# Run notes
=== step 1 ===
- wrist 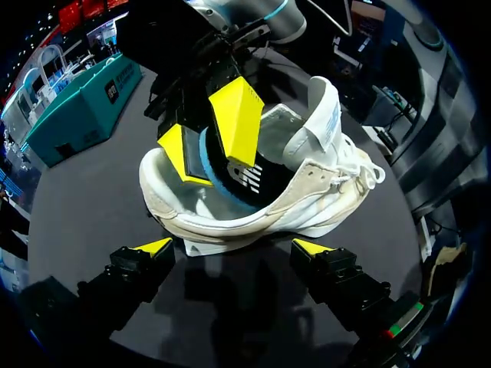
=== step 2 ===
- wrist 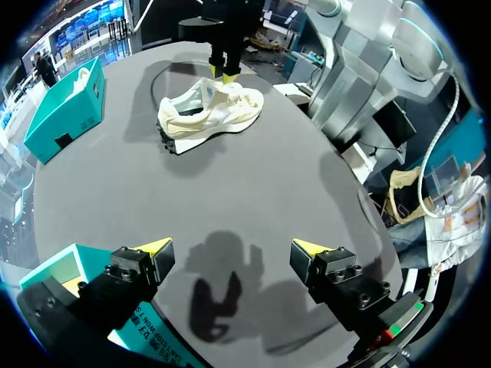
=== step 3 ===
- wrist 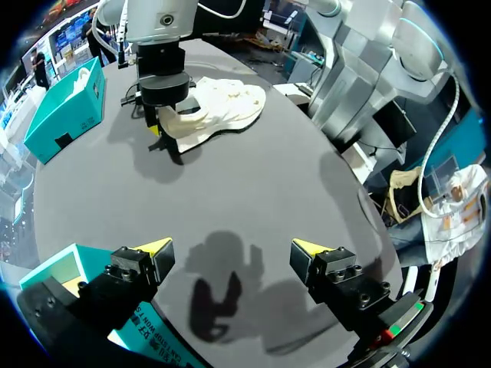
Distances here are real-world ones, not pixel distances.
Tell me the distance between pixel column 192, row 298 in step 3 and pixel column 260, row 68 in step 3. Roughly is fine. roughly 2742 mm
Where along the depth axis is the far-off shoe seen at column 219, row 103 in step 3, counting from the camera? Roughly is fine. roughly 307 mm
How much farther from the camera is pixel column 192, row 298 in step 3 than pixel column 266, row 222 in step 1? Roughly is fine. 114 mm
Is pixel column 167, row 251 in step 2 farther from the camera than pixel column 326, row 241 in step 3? no
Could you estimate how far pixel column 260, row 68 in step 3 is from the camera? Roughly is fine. roughly 2061 mm
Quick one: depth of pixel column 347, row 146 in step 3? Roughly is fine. roughly 818 mm
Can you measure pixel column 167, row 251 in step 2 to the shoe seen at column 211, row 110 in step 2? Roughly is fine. roughly 285 mm
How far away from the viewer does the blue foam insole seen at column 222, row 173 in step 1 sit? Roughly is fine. roughly 91 mm
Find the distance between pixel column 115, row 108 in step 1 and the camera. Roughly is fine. roughly 280 mm
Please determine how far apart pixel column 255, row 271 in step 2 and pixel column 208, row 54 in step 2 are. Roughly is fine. roughly 880 mm
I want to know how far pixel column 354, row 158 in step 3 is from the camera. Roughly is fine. roughly 780 mm
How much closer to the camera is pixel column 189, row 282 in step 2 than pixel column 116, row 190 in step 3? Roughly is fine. 39 mm
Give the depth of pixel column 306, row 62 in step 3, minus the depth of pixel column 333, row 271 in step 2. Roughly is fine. 841 mm
